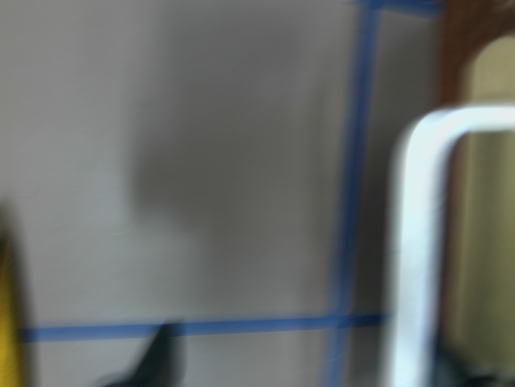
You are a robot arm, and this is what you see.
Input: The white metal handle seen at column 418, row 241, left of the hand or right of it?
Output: Right.
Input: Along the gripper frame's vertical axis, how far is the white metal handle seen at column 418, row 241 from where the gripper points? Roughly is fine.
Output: 4 centimetres up.
